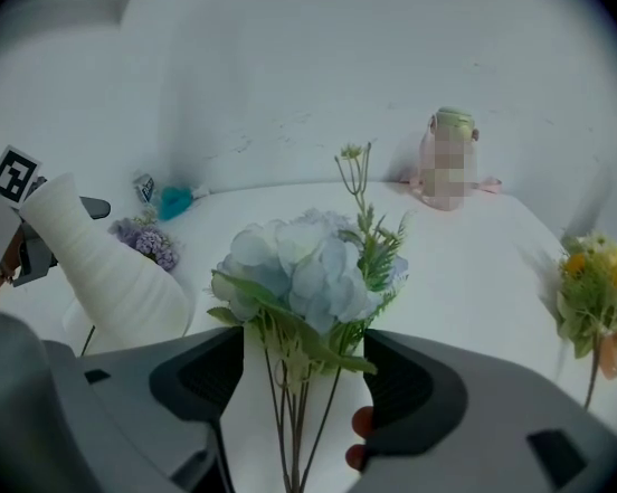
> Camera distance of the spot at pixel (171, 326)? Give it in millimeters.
155
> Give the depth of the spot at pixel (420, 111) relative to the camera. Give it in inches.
10.9
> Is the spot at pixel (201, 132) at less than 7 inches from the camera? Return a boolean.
false
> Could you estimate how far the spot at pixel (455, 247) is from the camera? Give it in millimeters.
209
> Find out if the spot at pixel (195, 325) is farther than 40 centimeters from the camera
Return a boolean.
false
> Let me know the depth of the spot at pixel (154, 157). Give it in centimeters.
46.3
